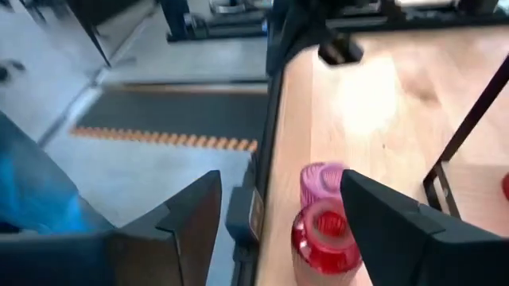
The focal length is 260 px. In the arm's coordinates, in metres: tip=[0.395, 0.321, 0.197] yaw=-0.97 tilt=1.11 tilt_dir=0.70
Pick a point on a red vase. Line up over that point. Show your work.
Red vase: pixel (326, 237)
Where the gripper would land: (292, 251)
Gap right in the picture ≈ 0.021 m
Gap up in the picture ≈ 0.002 m
Picture right, in the arm's axes = (cos(yaw), sin(yaw)) = (cos(-0.97), sin(-0.97)) = (0.565, -0.825)
Picture up, in the arm's axes = (-sin(yaw), cos(yaw)) = (0.825, 0.565)
Move = gap right · picture right + gap up · picture up = 0.021 · (0.565, -0.825) + 0.002 · (0.825, 0.565) = (0.014, -0.016) m
Target = tip + move = (0.395, 0.321) + (0.014, -0.016) = (0.409, 0.305) m
Length of the move = √(0.014² + (-0.016)²) = 0.021 m
Lined up before moving (within 0.02 m)? 0.021 ≥ 0.02, so no
